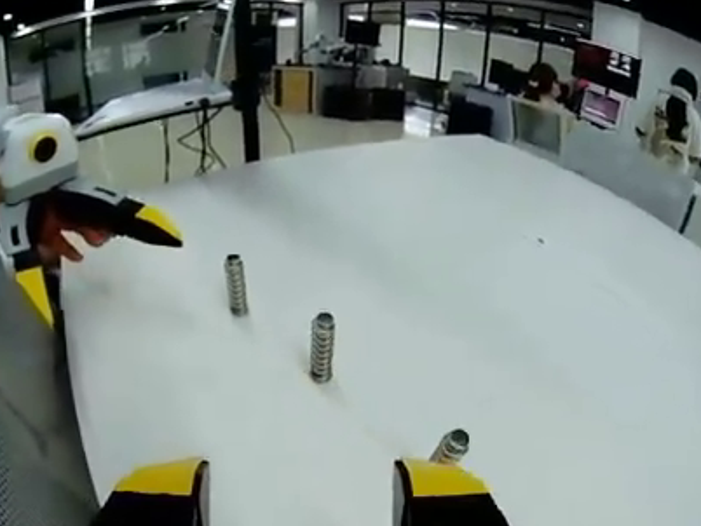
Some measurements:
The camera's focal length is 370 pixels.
- By what amount is the spot at pixel (483, 145) deeper than the spot at pixel (170, 422)? (in meters)
- roughly 0.842 metres
- Which object has the greater depth, the spot at pixel (58, 188) or the spot at pixel (527, 241)?
- the spot at pixel (527, 241)
- How far is the spot at pixel (245, 429) from the spot at pixel (170, 422)? (in meters)
- roughly 0.054 metres
- Work out how far the spot at pixel (245, 429) is from the camera's viewpoint. (in meters)
- roughly 0.219 metres
- What's the depth of the spot at pixel (239, 399) in this frame? (in meters)
- roughly 0.239 metres
- does the spot at pixel (236, 138) exceed 1.8 metres in distance from the camera
Reply YES or NO.
- YES
